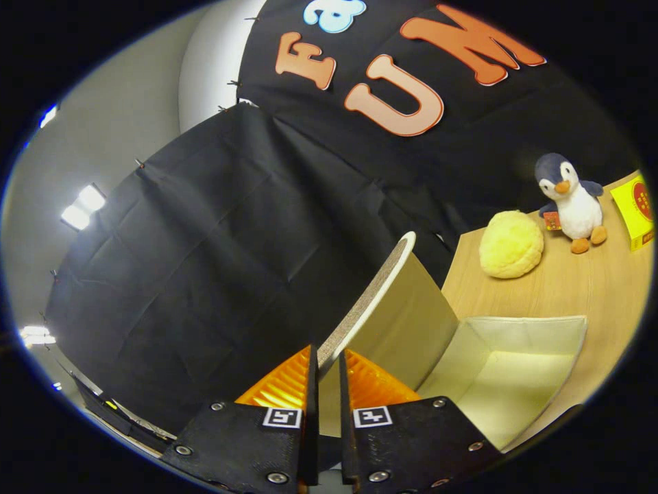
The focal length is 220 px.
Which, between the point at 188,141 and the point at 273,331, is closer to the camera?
the point at 273,331

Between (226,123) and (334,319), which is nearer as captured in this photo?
(334,319)

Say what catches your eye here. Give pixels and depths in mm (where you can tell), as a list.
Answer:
- penguin plush (569, 199)
- yellow round plush (511, 244): 341 mm
- wooden table (573, 295)
- storage box (559, 357)
- yellow carton (635, 209)

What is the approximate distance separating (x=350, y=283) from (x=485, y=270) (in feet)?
1.794

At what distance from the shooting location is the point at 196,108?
159.9 centimetres

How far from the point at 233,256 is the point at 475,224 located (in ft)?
3.189

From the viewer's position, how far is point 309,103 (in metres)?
0.784

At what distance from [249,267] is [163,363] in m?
0.572

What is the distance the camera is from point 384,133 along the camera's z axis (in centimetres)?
72.5

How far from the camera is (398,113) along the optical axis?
599 mm

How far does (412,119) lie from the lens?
0.588m

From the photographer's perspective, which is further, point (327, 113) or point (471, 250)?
point (327, 113)

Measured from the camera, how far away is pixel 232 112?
3.135 ft

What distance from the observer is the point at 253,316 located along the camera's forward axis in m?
0.733

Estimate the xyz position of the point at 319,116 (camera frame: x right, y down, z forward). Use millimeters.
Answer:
(-39, -658, 830)

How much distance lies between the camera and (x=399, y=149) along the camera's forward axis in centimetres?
75.4

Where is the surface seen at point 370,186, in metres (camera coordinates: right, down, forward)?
(0.183, -0.305, 0.951)

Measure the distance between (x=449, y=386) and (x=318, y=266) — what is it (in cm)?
68.0
